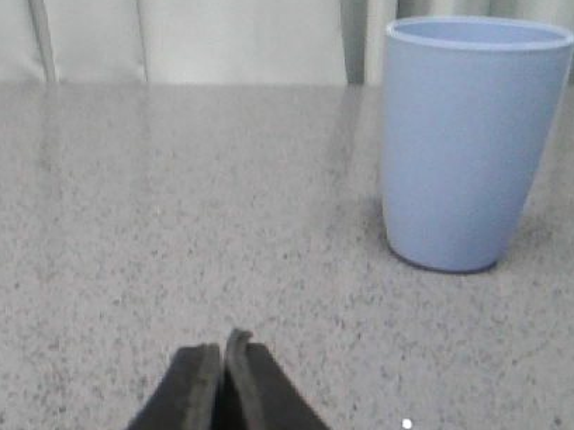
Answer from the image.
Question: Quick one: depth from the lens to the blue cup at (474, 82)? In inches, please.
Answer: 10.8

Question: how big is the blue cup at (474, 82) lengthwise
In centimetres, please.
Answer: 12.2

